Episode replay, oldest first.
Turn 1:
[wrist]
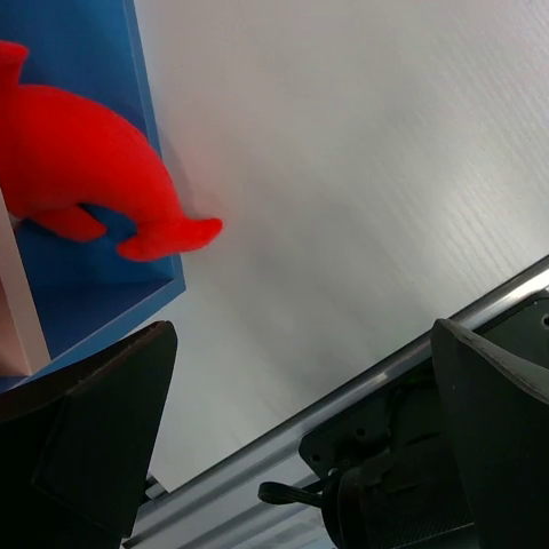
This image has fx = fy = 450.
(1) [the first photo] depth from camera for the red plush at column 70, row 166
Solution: 22.8 cm
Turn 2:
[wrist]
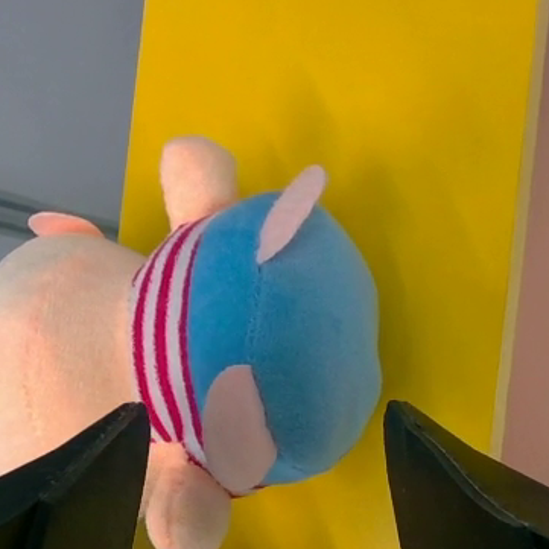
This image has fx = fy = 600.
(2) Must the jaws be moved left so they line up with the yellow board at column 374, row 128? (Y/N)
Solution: N
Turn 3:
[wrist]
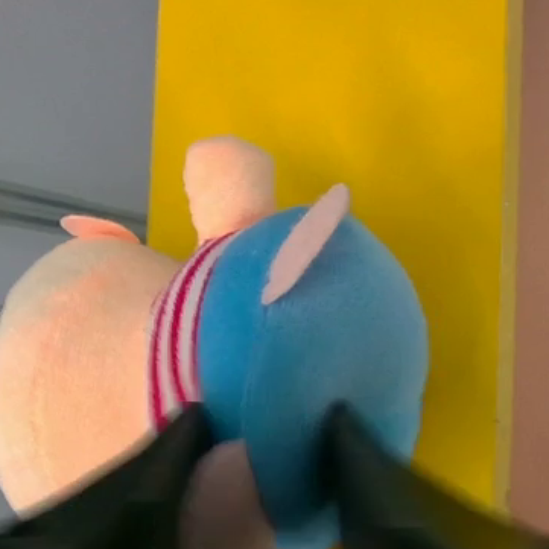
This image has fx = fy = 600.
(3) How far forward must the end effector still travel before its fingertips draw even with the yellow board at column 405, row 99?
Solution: 12.8 cm
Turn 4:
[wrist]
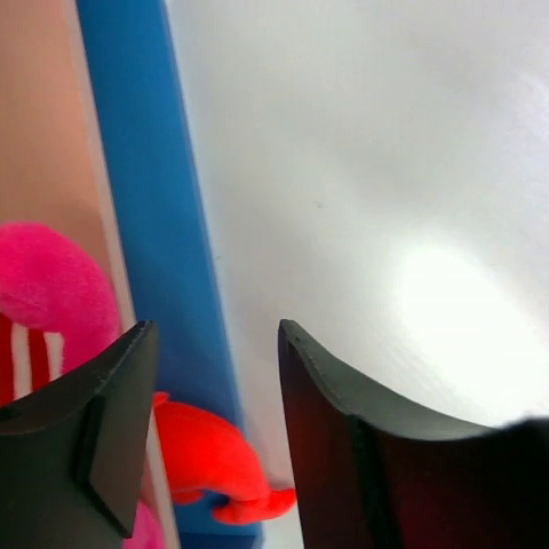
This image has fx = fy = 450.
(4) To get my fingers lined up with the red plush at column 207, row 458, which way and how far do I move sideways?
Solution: 0.5 cm to the left
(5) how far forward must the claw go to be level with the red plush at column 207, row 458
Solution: 1.8 cm
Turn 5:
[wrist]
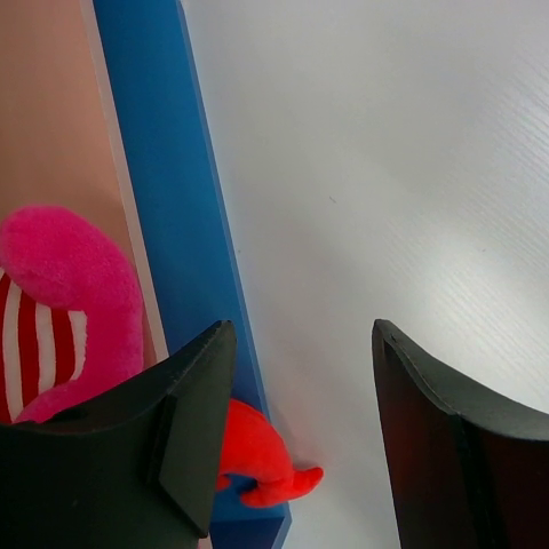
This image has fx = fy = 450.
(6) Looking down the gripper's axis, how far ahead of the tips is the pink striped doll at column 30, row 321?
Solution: 1.6 cm
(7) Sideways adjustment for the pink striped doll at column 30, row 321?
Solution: 10.7 cm to the left
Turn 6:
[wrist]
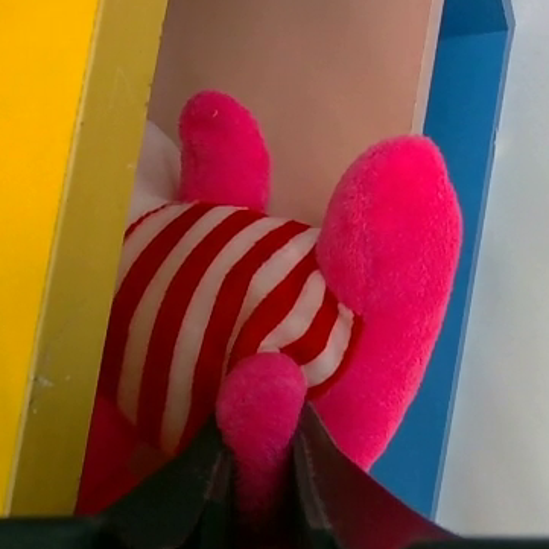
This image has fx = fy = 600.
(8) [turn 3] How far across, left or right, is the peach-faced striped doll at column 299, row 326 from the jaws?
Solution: 0.7 cm to the right
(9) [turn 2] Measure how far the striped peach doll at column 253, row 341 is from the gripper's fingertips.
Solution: 2.0 cm
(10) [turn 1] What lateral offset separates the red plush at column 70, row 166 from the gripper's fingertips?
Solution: 12.0 cm to the left
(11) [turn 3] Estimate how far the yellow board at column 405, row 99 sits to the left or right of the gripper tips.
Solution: 5.1 cm to the right
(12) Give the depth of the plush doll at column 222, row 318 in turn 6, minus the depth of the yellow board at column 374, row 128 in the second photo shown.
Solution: -7.6 cm
